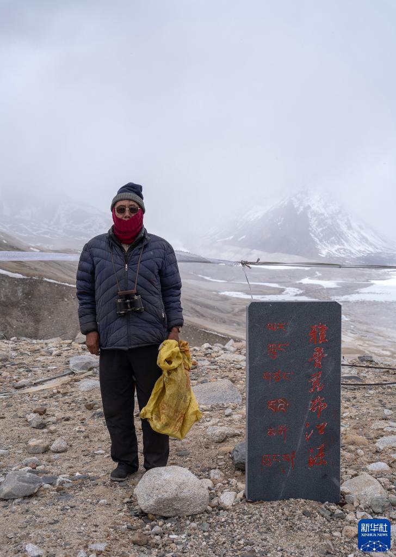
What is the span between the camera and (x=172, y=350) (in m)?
2.47

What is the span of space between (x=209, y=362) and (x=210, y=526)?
360 cm

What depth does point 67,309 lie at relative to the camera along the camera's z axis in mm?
9117

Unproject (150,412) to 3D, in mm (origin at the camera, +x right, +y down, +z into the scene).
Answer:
(-280, 792, 2527)

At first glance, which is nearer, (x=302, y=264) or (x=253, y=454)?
(x=253, y=454)

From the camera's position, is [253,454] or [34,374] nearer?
[253,454]

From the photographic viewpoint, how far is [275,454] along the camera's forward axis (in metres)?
2.45

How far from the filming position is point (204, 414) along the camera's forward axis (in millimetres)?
4035

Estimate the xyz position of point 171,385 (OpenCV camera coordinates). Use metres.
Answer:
(-0.16, 0.63, 2.52)

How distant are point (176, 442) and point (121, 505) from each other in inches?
40.4

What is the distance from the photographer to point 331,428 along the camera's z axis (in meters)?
2.46

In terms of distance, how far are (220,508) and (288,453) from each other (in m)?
0.49

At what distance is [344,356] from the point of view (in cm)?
710

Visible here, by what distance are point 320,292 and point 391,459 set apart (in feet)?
89.4

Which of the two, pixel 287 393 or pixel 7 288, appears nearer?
pixel 287 393

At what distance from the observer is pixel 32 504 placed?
96.1 inches

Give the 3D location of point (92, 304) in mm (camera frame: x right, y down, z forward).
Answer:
(-678, 167, 2748)

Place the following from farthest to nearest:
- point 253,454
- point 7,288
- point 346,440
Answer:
point 7,288 → point 346,440 → point 253,454

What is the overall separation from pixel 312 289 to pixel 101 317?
29.7 metres

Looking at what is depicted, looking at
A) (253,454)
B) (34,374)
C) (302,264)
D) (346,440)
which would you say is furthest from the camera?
(34,374)

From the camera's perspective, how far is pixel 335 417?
8.10 feet

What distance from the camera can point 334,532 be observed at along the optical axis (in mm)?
2217

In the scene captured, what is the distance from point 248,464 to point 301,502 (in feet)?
1.19
